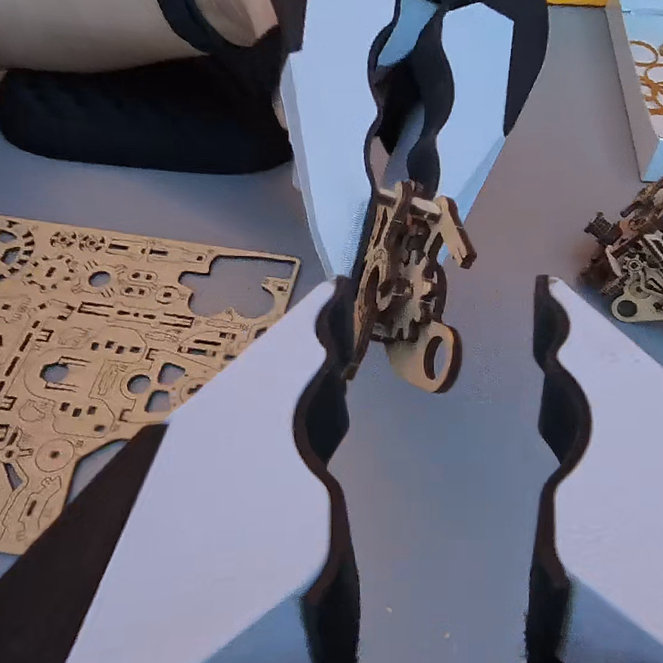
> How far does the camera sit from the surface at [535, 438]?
About 29.1 centimeters.
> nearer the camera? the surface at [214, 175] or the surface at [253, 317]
The surface at [253, 317].
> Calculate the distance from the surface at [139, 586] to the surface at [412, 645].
About 20.5 centimeters.
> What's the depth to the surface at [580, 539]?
About 7.1 centimeters.
